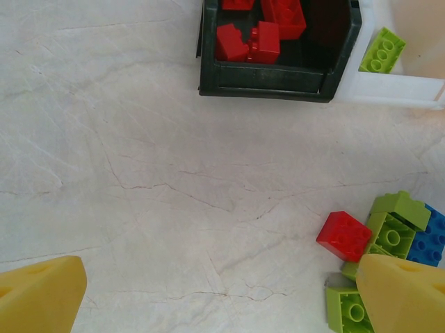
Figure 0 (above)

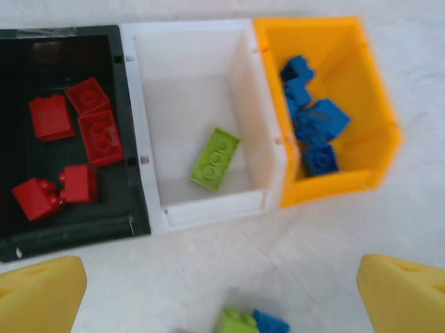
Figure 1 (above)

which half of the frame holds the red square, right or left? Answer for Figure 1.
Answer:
left
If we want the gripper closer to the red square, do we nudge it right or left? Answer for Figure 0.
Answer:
right
